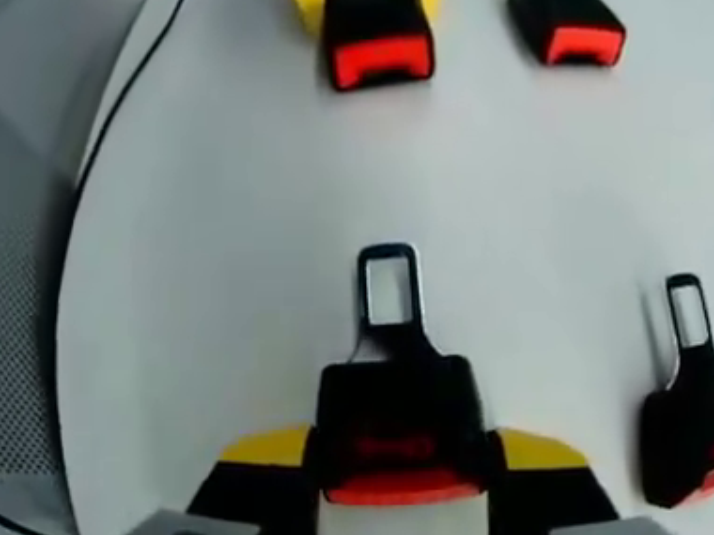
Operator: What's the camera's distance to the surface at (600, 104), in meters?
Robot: 0.164 meters from the camera.
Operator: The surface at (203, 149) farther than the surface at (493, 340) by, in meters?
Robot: 0.051 meters behind.
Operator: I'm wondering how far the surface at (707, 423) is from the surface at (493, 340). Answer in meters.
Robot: Somewhere around 0.088 meters.
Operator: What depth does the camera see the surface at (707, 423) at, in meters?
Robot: The depth is 0.087 meters.
